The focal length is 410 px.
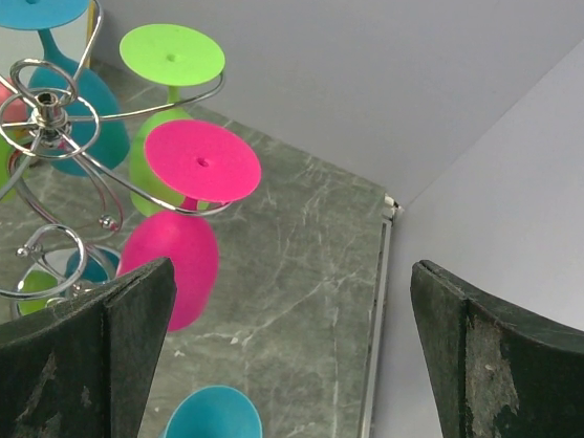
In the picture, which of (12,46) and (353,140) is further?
(353,140)

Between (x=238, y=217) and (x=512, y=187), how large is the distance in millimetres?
397

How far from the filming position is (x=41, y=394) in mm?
77

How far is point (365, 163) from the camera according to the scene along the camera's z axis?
773 mm

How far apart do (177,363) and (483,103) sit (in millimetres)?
561

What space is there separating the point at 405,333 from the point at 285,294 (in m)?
0.192

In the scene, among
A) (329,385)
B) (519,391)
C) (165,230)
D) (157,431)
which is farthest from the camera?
(329,385)

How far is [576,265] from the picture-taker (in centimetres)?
37.7

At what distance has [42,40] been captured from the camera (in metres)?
0.323

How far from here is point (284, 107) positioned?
28.25 inches

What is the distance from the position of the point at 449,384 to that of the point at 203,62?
0.286 meters

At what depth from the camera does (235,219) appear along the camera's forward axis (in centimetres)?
65.8

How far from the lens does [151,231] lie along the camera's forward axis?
0.313 meters

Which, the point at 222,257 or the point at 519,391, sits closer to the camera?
the point at 519,391

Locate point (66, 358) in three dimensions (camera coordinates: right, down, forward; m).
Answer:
(-0.046, 0.028, 0.085)

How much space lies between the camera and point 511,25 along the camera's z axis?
1.677 feet

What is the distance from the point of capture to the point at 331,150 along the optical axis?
0.769 metres

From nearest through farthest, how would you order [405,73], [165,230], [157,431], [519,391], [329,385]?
[519,391]
[165,230]
[157,431]
[329,385]
[405,73]

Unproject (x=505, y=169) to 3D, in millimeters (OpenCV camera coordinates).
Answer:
(290, -68, 544)

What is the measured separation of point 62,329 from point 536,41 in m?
0.618

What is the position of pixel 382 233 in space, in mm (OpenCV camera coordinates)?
(169, 26, 768)

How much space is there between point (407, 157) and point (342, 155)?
120 millimetres

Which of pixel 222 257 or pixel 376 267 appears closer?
pixel 222 257
